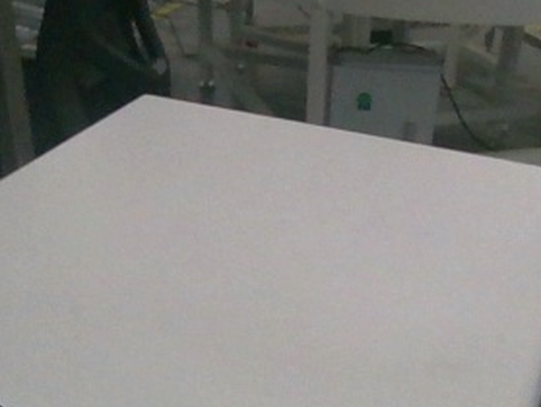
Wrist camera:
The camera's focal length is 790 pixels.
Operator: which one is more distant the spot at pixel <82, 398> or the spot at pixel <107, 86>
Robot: the spot at pixel <107, 86>
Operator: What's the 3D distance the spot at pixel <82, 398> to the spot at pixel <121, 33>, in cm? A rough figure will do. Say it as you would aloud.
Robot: one hundred eighteen centimetres
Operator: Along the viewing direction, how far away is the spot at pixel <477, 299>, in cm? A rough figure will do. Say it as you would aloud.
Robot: fifty-six centimetres
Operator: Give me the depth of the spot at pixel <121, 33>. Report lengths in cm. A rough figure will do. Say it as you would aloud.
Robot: one hundred fifty-four centimetres
